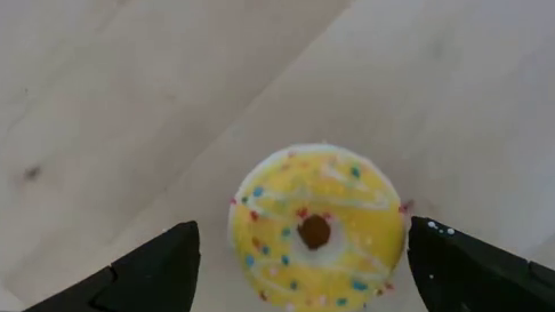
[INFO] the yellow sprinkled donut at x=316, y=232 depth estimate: 11 cm
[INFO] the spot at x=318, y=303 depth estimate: 11 cm
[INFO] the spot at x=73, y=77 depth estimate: 11 cm
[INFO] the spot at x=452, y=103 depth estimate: 12 cm
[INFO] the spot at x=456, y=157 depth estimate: 12 cm
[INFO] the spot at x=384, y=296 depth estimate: 12 cm
